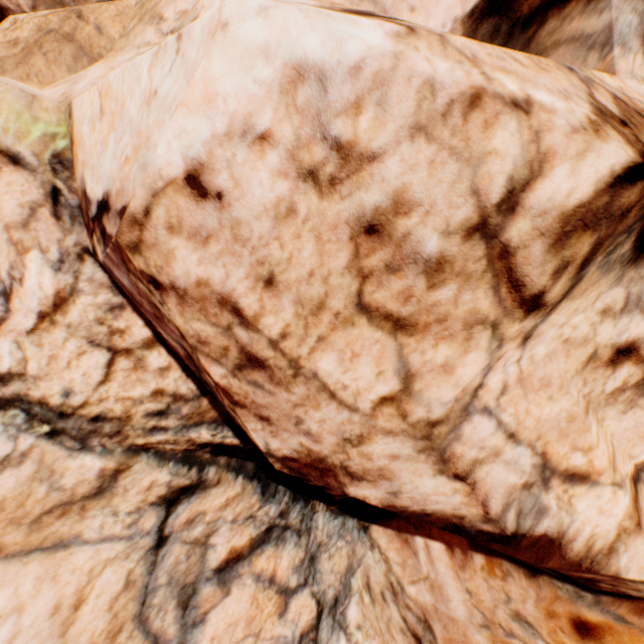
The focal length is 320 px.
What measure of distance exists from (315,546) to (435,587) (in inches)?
134

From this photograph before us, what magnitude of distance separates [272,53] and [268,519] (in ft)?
32.1

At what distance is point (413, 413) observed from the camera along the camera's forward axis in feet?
13.2

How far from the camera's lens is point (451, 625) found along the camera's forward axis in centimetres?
829

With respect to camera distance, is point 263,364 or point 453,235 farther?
point 263,364

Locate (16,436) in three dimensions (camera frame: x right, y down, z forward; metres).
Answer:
(-5.64, 2.11, 5.94)

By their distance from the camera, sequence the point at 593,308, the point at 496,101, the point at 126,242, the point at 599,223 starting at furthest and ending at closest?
the point at 593,308 → the point at 126,242 → the point at 599,223 → the point at 496,101

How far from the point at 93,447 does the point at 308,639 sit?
311 inches

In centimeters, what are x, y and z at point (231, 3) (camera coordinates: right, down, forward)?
(-79, -280, 284)

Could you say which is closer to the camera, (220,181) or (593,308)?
(220,181)

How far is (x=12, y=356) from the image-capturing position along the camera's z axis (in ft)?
18.9

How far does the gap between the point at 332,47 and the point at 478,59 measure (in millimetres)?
1381

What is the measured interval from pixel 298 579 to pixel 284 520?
5.42 ft

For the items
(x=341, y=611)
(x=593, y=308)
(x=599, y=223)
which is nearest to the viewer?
(x=599, y=223)

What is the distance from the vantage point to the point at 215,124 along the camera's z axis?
3.13 meters

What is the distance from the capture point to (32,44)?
7.96 metres

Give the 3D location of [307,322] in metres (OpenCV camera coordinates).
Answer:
(-0.17, 0.01, 3.71)

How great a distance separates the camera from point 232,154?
3.19 m

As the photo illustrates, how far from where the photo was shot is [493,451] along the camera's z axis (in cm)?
421

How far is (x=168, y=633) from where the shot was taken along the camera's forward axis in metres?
7.59

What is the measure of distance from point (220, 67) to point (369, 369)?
3409 mm

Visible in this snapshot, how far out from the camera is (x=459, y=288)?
3.38m
